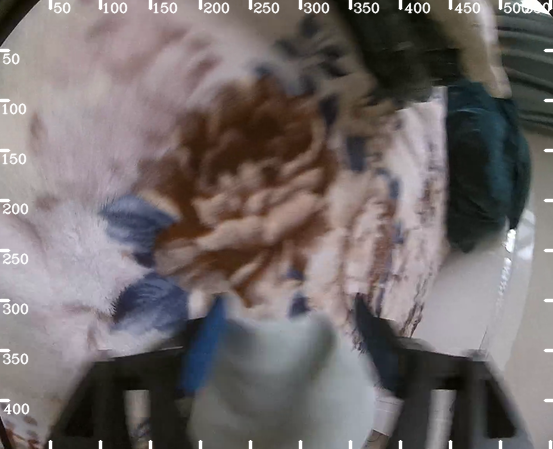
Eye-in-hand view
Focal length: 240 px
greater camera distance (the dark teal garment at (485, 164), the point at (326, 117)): The dark teal garment at (485, 164).
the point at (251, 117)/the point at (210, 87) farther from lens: The point at (251, 117).
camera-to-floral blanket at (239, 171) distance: 127 mm.
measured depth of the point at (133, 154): 87 mm.
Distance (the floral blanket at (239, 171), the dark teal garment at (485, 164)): 709 mm.
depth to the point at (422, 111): 336 mm.
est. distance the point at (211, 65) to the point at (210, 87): 13 mm.
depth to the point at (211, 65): 100 mm.
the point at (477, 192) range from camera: 538 mm.
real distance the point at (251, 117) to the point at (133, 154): 68 mm.
